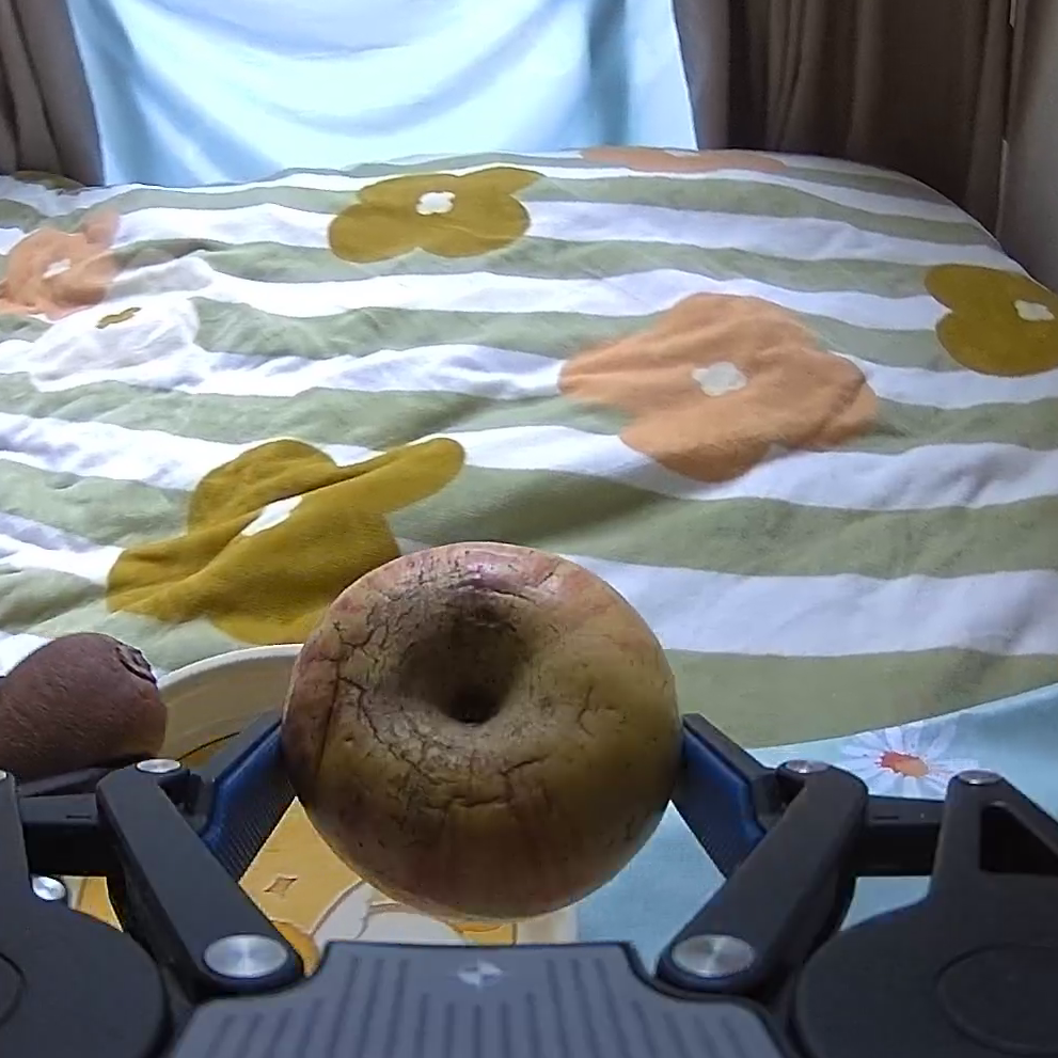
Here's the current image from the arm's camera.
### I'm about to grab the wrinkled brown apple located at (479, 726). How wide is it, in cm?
6.1

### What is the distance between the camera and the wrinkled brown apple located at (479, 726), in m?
0.113

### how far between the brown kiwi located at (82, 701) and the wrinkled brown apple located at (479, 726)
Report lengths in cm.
12.2

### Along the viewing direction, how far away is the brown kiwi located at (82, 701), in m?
0.181

